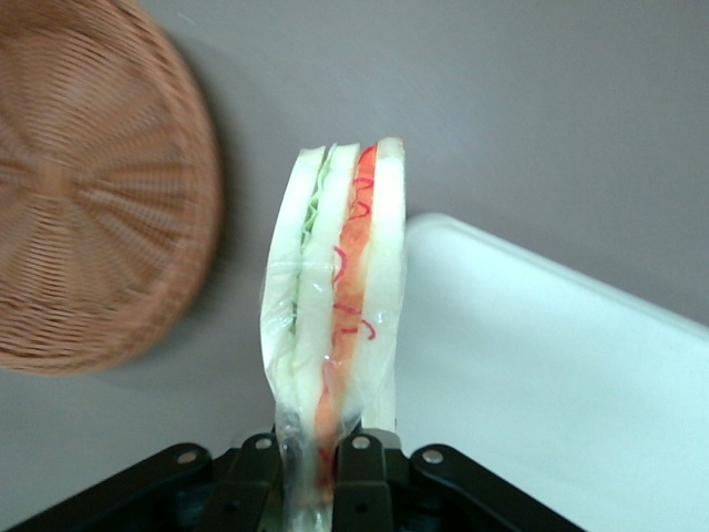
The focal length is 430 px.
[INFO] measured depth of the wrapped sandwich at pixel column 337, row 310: 143 mm.
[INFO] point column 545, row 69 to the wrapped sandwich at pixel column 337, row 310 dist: 259 mm.
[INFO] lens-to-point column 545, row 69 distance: 299 mm.
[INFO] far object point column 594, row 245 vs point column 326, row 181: Point column 594, row 245.
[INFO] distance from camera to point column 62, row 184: 333 mm.
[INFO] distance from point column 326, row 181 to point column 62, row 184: 270 mm.
